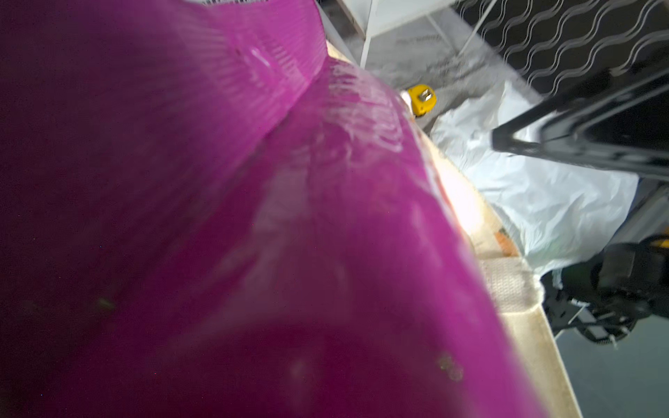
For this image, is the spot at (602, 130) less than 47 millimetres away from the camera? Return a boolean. False
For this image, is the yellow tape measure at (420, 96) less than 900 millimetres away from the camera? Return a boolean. True
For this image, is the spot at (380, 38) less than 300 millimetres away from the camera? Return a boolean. False
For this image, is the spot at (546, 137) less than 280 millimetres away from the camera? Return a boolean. True
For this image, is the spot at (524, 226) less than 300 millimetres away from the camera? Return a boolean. False
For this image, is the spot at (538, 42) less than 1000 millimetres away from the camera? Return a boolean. True
